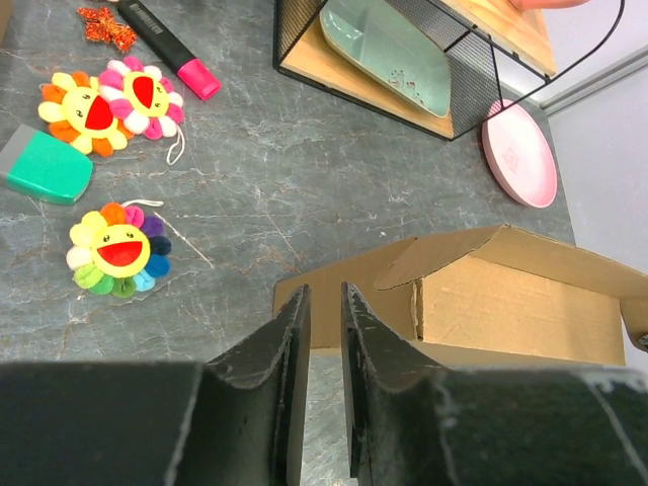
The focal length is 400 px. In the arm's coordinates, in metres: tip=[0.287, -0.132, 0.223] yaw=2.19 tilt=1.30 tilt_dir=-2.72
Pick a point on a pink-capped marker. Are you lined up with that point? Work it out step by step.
Pink-capped marker: pixel (165, 45)
Going straight down, the gripper lands at: (179, 347)
Offset right in the picture ≈ -0.052 m
Offset up in the picture ≈ 0.263 m
Picture right, in the arm's axes = (cos(yaw), sin(yaw)) = (cos(2.19), sin(2.19)) = (-0.580, 0.814)
Picture up, in the arm's axes = (-sin(yaw), cos(yaw)) = (-0.814, -0.580)
Move = offset right × picture right + offset up × picture up = -0.052 × (-0.580, 0.814) + 0.263 × (-0.814, -0.580) = (-0.184, -0.195) m
Target = tip + move = (0.287, -0.132) + (-0.184, -0.195) = (0.103, -0.327) m
Length of the move = √((-0.184)² + (-0.195)²) = 0.268 m
Lined up (within 0.02 m)? 0.268 ≥ 0.02, so no
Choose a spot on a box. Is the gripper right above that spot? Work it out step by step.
Box: pixel (500, 296)
Going straight down, the gripper lands at: (179, 347)
Offset right in the picture ≈ 0.163 m
Offset up in the picture ≈ 0.025 m
Picture right, in the arm's axes = (cos(yaw), sin(yaw)) = (cos(2.19), sin(2.19)) = (-0.580, 0.814)
Picture up, in the arm's axes = (-sin(yaw), cos(yaw)) = (-0.814, -0.580)
Move = offset right × picture right + offset up × picture up = 0.163 × (-0.580, 0.814) + 0.025 × (-0.814, -0.580) = (-0.115, 0.118) m
Target = tip + move = (0.287, -0.132) + (-0.115, 0.118) = (0.172, -0.014) m
Length of the move = √((-0.115)² + 0.118²) = 0.165 m
Lined up (within 0.02 m)? 0.165 ≥ 0.02, so no
